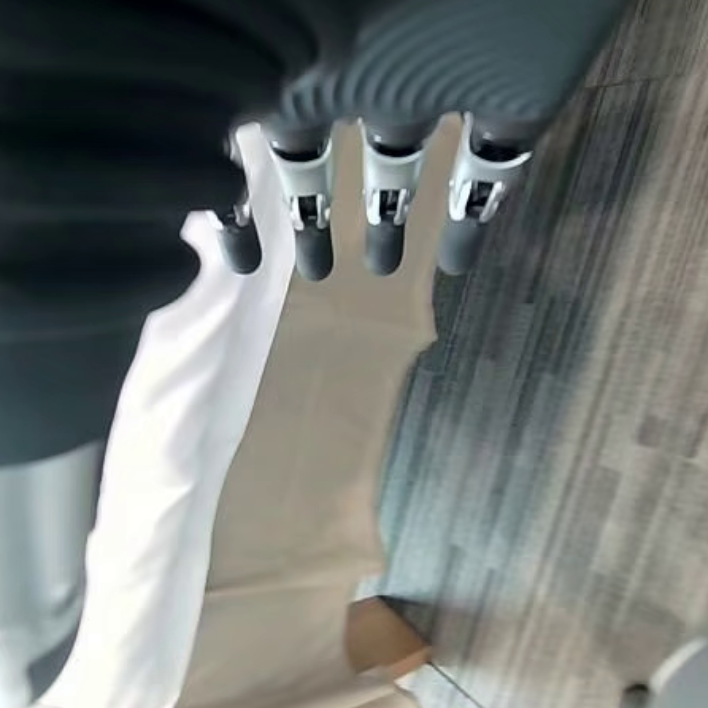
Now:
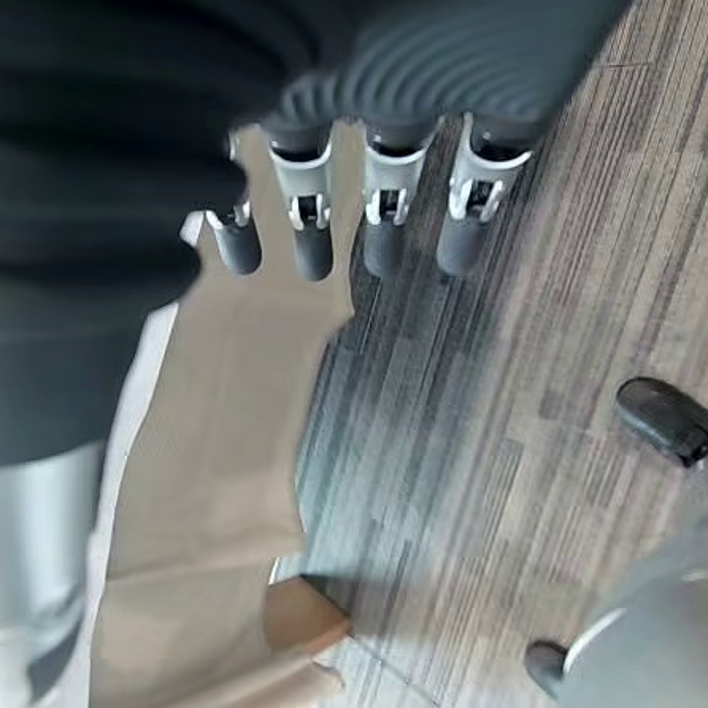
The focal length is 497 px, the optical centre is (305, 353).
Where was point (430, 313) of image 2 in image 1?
[515, 332]
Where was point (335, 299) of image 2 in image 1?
[419, 323]
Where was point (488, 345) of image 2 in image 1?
[579, 365]
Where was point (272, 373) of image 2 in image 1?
[354, 397]
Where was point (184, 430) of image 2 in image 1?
[272, 453]
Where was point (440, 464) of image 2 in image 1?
[527, 489]
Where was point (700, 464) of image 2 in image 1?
out of view
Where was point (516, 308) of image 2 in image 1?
[611, 327]
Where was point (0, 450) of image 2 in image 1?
on the gripper
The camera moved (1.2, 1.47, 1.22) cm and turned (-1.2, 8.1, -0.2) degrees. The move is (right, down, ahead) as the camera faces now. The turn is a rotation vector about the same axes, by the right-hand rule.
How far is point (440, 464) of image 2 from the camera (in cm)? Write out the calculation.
Match in image 1: (527, 489)
Lens distortion: small
Without the rotation = (527, 489) rotated by (1.2, -8.1, 0.2) degrees = (446, 472)
Shift in y = 472 − 464 = 8 px, too small to triangulate
Estimated depth ≈ 73.6 cm
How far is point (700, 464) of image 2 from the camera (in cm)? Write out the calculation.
Match in image 1: out of view, so can't triangulate
Estimated depth ≈ 51.2 cm
